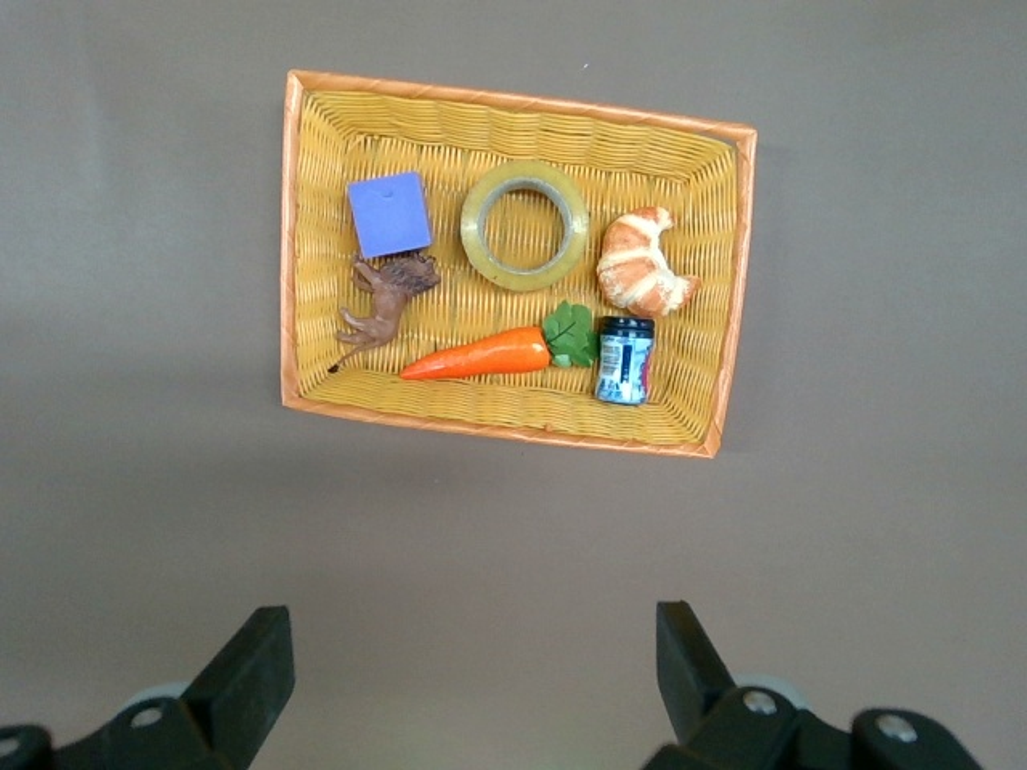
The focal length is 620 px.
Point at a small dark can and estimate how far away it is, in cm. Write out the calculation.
Location: (626, 337)
Edges: (621, 402), (628, 318)
Size in pixels = sqrt((628 - 621)^2 + (402 - 318)^2) = 84 px
Real size: about 7.7 cm
Depth = focal length * real size / size in pixels = 620 * 7.7 / 84 = 56.8 cm
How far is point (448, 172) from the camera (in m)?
0.571
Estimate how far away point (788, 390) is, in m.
0.602
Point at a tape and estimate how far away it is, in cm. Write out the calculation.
Location: (519, 175)
Edges: (524, 161), (524, 291)
Size in pixels = 291 - 161 = 130 px
Real size: about 11.3 cm
Depth = focal length * real size / size in pixels = 620 * 11.3 / 130 = 53.9 cm
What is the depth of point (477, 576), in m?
0.623
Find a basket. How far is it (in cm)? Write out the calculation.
Location: (355, 129)
Edges: (282, 241), (741, 292)
Size in pixels = sqrt((741 - 282)^2 + (292 - 241)^2) = 462 px
Real size: about 39.4 cm
Depth = focal length * real size / size in pixels = 620 * 39.4 / 462 = 52.9 cm
